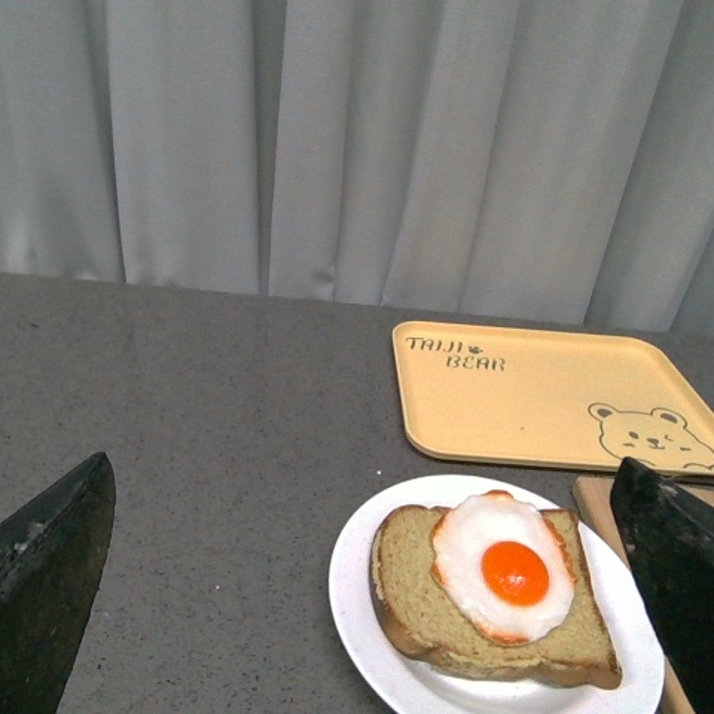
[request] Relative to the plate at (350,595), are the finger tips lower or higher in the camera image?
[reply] Higher.
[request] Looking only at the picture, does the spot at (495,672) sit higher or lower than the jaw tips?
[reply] Lower.
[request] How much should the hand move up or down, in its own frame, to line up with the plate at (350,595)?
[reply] 0.238 m down.
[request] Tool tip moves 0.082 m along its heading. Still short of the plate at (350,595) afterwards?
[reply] Yes.
